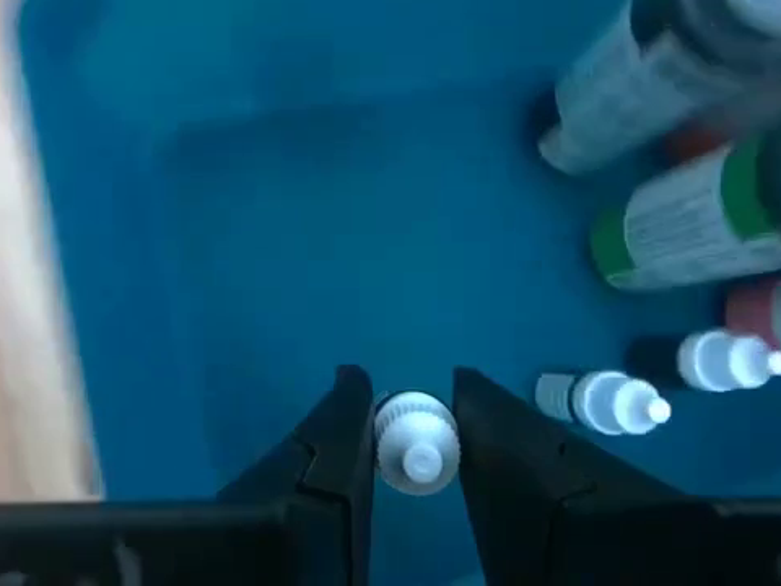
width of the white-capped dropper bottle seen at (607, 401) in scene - 0.7 inches
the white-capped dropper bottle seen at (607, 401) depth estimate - 5.5 inches
